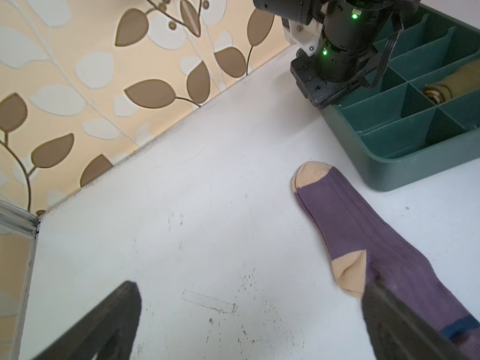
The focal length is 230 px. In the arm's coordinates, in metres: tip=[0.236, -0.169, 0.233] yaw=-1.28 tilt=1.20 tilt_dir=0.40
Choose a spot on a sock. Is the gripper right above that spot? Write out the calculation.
Sock: at (371, 254)
Where the gripper would land: (306, 345)
Offset right in the picture ≈ 0.092 m
Offset up in the picture ≈ 0.079 m
Picture right, in the arm's axes = (cos(yaw), sin(yaw)) = (cos(-1.28), sin(-1.28)) = (0.287, -0.958)
Picture up, in the arm's axes = (-sin(yaw), cos(yaw)) = (0.958, 0.287)
Move = offset right · picture right + offset up · picture up = 0.092 · (0.287, -0.958) + 0.079 · (0.958, 0.287) = (0.102, -0.065) m
Target = tip + move = (0.236, -0.169) + (0.102, -0.065) = (0.338, -0.234) m
Distance to move = √(0.102² + (-0.065)²) = 0.121 m
Lined up (within 0.02 m)? 0.121 ≥ 0.02, so no
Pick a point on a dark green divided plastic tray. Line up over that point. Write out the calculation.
Dark green divided plastic tray: at (405, 138)
Where the gripper would land: (306, 345)
Offset right in the picture ≈ 0.179 m
Offset up in the picture ≈ 0.212 m
Picture right, in the arm's axes = (cos(yaw), sin(yaw)) = (cos(-1.28), sin(-1.28)) = (0.287, -0.958)
Picture up, in the arm's axes = (-sin(yaw), cos(yaw)) = (0.958, 0.287)
Move = offset right · picture right + offset up · picture up = 0.179 · (0.287, -0.958) + 0.212 · (0.958, 0.287) = (0.254, -0.111) m
Target = tip + move = (0.236, -0.169) + (0.254, -0.111) = (0.490, -0.280) m
Distance to move = √(0.254² + (-0.111)²) = 0.277 m
Lined up already (within 0.02 m)? 0.277 ≥ 0.02, so no
